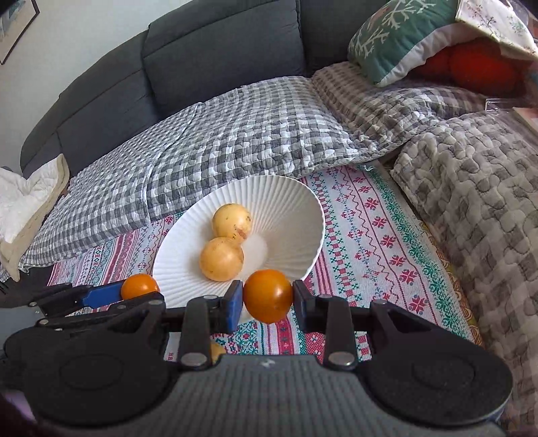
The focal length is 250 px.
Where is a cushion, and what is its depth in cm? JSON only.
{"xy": [206, 49], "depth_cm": 64.5}
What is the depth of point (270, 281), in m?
0.137
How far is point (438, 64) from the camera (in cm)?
29.4
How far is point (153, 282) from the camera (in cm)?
20.4
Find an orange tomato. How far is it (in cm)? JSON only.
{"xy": [268, 293], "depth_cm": 13.4}
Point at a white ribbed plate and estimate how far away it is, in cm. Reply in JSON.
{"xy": [284, 240], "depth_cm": 27.7}
